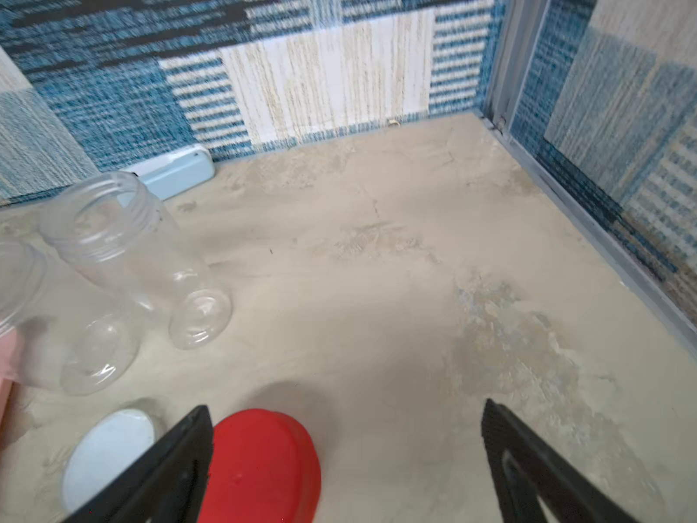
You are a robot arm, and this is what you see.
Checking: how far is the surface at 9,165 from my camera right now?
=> 38.5 cm
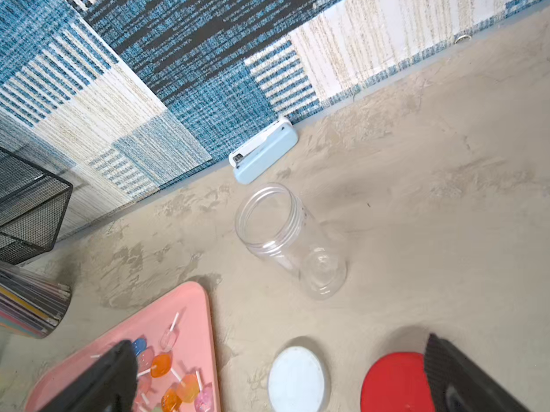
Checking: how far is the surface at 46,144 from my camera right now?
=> 50.4 cm
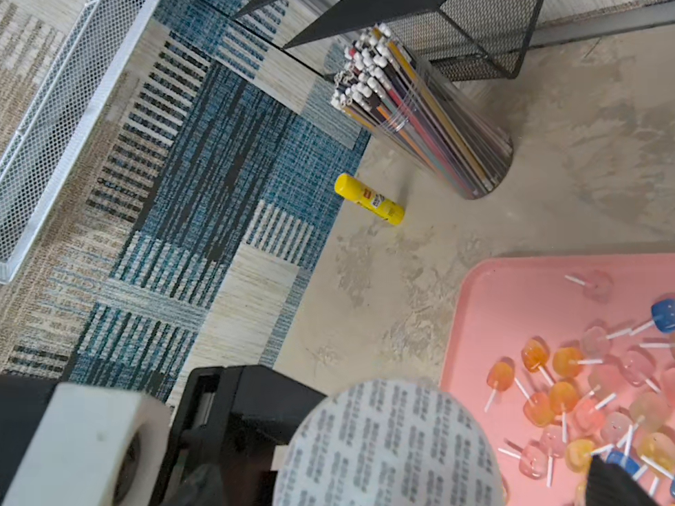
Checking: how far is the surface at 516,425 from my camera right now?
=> 36.7 cm
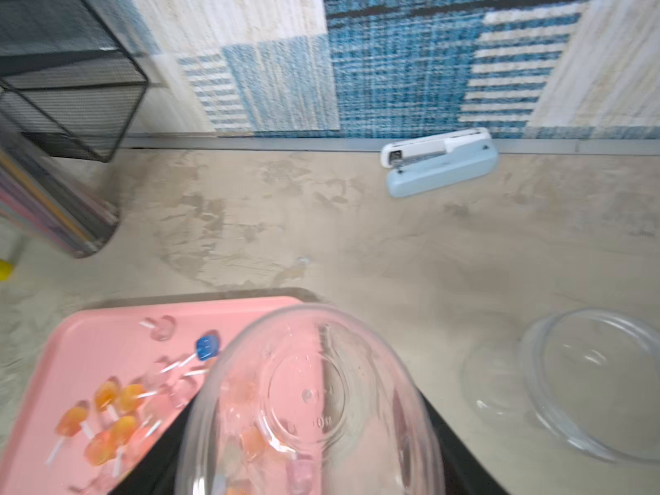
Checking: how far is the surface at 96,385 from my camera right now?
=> 26.1 cm
